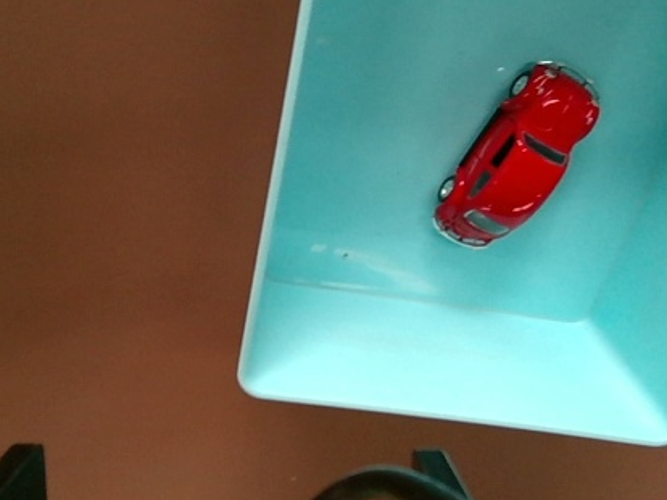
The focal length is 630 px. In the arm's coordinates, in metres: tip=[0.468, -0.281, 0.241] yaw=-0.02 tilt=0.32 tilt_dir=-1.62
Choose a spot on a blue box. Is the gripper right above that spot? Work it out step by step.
Blue box: pixel (398, 376)
Spot straight below the gripper: (255, 168)
Gap right in the image ≈ 0.078 m
Gap up in the image ≈ -0.092 m
Image right, in the arm's axes = (cos(yaw), sin(yaw)) = (cos(-0.02), sin(-0.02)) = (1.000, -0.020)
Image up, in the arm's axes = (-sin(yaw), cos(yaw)) = (0.020, 1.000)
Move = gap right × image right + gap up × image up = 0.078 × (1.000, -0.020) + (-0.092) × (0.020, 1.000) = (0.076, -0.094) m
Target = tip + move = (0.468, -0.281) + (0.076, -0.094) = (0.544, -0.375) m
Distance to move = √(0.076² + (-0.094)²) = 0.121 m
Lined up (within 0.02 m)? 0.121 ≥ 0.02, so no
